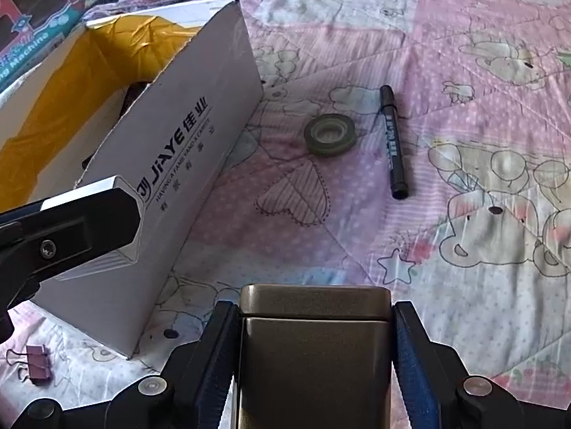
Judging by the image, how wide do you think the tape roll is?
Approx. 4.7 centimetres.
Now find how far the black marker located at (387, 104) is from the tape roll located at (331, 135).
Approx. 6.2 centimetres.
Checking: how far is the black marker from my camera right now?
Approx. 35.7 centimetres.
